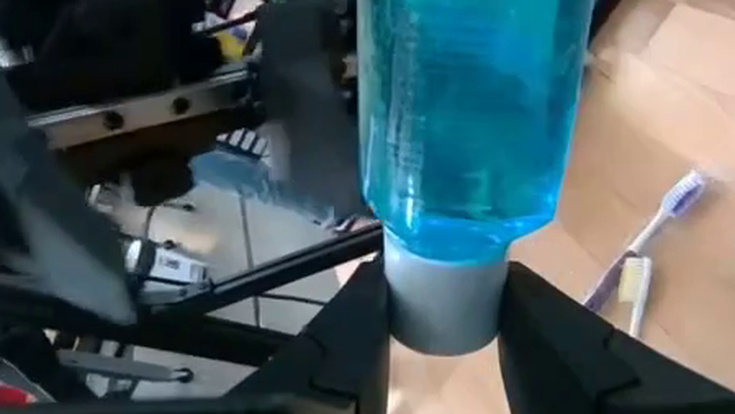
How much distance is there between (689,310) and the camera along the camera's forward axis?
31.5 centimetres

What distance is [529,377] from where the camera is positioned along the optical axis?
8.2 cm

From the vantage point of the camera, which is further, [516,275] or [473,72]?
[516,275]

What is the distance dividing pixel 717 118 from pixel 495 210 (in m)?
0.337

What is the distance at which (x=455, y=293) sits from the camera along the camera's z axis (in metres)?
0.086

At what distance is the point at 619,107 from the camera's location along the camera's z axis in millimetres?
407

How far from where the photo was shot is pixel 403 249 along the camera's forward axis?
0.282ft

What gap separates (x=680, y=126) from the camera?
357mm

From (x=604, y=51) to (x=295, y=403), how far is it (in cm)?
47.5

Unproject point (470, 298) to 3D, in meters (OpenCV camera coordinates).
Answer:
(0.017, 0.015, 0.087)

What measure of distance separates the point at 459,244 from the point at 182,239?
5493 millimetres

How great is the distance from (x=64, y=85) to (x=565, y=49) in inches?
5.62

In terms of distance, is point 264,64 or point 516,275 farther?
point 264,64

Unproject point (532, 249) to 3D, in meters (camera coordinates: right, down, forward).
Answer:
(0.140, 0.036, 0.442)

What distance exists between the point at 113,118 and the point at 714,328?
1.071ft

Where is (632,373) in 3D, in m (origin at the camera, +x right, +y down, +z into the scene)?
(0.032, 0.020, 0.062)

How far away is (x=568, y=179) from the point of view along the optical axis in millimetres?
430

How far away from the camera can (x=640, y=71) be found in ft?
1.312

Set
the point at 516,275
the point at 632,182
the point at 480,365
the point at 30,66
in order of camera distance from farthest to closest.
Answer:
the point at 480,365 → the point at 632,182 → the point at 30,66 → the point at 516,275

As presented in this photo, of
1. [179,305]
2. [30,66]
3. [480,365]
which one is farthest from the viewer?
[179,305]

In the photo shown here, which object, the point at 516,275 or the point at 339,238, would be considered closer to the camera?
the point at 516,275

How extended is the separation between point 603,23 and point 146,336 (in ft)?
1.661

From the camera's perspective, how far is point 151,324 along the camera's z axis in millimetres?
512
